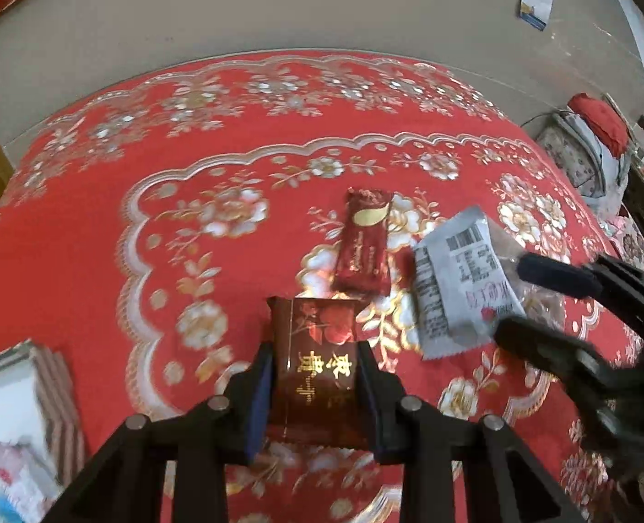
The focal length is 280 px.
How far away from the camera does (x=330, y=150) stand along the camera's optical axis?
235 millimetres

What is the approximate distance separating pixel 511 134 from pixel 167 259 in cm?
50.4

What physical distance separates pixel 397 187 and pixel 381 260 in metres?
0.091

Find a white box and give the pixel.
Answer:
(61, 387)

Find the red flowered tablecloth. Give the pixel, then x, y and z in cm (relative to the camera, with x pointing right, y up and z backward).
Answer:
(133, 246), at (-12.6, 1.2, -15.8)

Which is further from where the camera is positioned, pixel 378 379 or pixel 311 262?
pixel 311 262

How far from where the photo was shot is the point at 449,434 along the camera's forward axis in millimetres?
64

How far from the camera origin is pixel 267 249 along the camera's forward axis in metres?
0.171

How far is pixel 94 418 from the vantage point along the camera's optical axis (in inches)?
3.85

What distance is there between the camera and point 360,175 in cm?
22.2

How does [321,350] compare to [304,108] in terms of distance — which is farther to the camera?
[304,108]

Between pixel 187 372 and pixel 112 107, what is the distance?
37.1 cm

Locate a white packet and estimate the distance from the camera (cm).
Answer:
(459, 277), 13.9 cm

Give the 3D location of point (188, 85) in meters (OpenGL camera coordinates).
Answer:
(-0.176, 0.240, -0.291)

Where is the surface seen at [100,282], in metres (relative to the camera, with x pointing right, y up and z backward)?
(-0.144, -0.011, -0.141)

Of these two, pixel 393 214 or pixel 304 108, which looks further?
pixel 304 108

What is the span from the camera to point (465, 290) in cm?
13.5

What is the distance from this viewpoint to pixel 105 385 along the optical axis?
11.0 centimetres

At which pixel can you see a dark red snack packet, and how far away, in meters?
[317,351], 0.106 meters

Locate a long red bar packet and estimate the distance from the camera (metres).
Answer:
(363, 241), 0.167 metres

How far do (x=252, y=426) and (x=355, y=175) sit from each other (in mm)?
199

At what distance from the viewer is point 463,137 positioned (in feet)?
0.990
